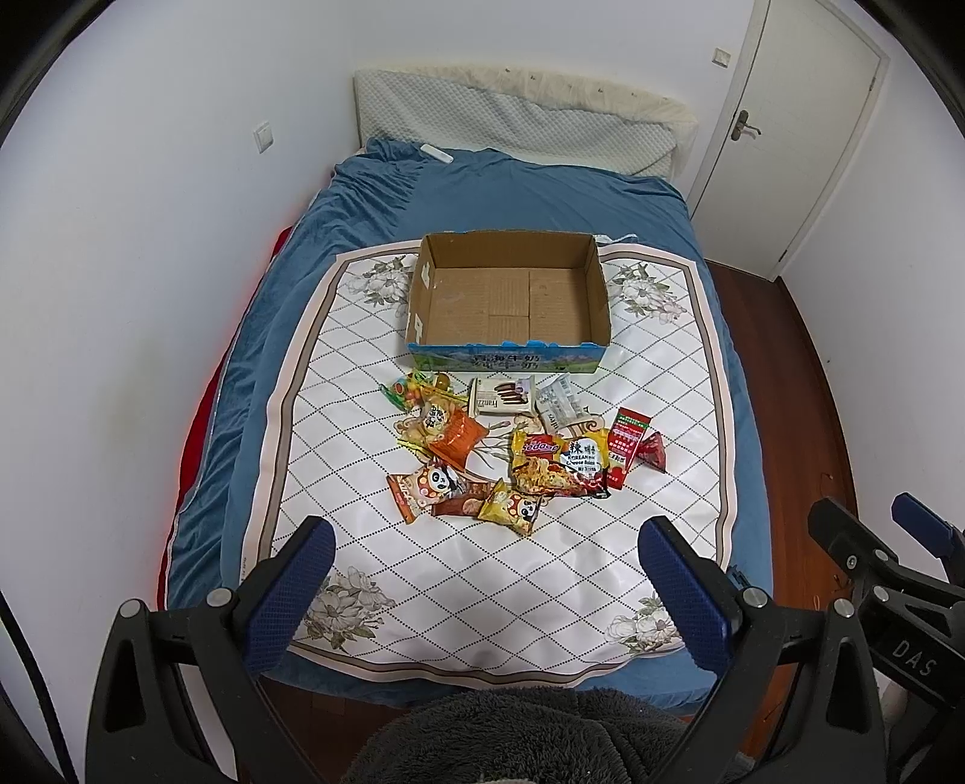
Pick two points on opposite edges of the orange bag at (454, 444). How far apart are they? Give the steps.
True size ≈ 8.7 cm
Edges: (443, 461), (473, 419)
Apparent size = √((473 − 443)² + (461 − 419)²) = 52 px
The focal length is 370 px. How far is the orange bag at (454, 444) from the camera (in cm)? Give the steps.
Depth = focal length × true size ÷ apparent size = 370 × 8.7 ÷ 52 = 61.9 cm
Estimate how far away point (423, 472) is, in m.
0.58
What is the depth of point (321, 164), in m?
1.13
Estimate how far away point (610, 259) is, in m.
0.72
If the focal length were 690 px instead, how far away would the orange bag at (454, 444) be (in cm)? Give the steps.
Depth = focal length × true size ÷ apparent size = 690 × 8.7 ÷ 52 = 115.4 cm
